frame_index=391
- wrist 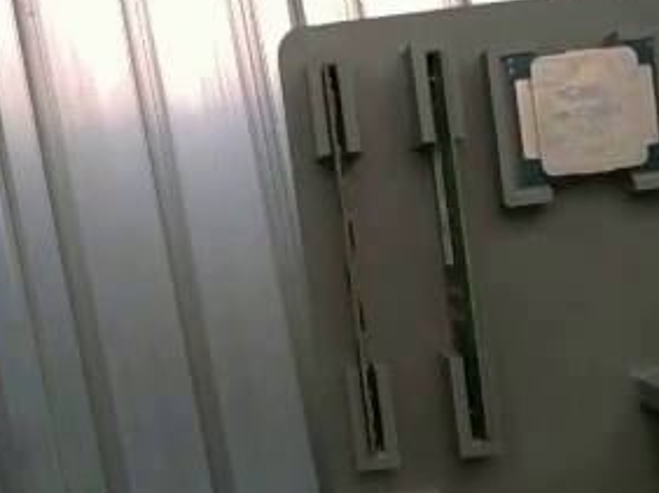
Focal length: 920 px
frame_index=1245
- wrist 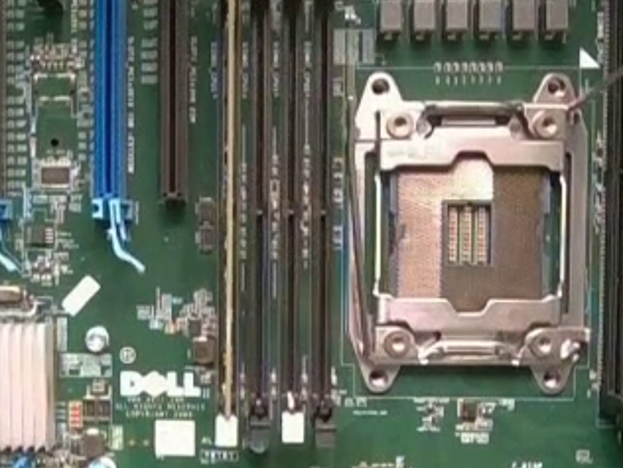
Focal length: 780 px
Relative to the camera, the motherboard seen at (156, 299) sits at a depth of 25.3 centimeters.
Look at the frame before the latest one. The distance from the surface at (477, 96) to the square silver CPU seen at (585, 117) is 3.9 centimeters.
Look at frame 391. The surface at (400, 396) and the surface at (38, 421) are 13.7 centimeters apart.
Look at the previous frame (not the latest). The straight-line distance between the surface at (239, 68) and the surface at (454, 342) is 12.9 centimeters.
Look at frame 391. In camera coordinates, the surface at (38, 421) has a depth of 34.3 centimeters.
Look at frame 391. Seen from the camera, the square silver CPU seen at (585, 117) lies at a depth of 32.8 centimeters.
